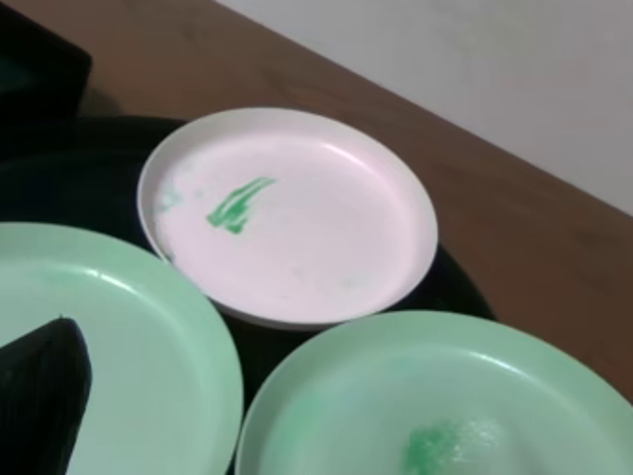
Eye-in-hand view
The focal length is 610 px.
How far does the hand need to go straight ahead to be even with the back plate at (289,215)? (in cm) A rough figure will do. Answer: 26 cm
What lateral correction lines the TCP up with the back plate? (in cm) A rough figure will do. Answer: 6 cm to the left
